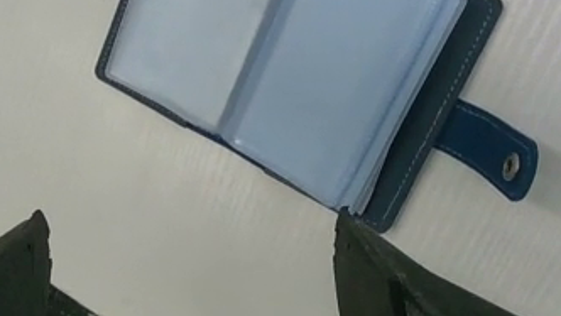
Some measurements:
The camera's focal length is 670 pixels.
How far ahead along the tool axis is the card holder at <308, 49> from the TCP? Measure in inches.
4.9 inches
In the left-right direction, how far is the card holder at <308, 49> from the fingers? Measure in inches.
Right 1.7 inches
